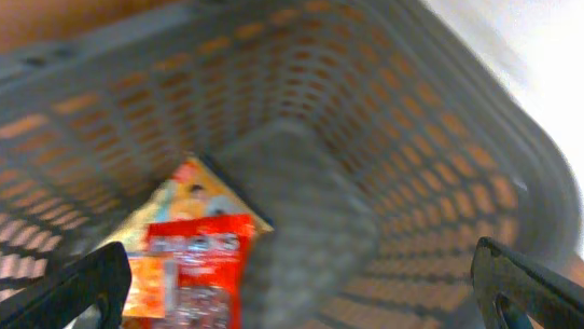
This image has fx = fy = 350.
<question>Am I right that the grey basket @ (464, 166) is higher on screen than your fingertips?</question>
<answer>yes</answer>
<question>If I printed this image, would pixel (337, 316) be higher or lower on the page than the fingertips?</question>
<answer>lower</answer>
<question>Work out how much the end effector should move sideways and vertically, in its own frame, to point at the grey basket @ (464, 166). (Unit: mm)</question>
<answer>right by 144 millimeters; down by 89 millimeters</answer>
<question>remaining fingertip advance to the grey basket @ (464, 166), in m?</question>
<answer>0.197 meters</answer>
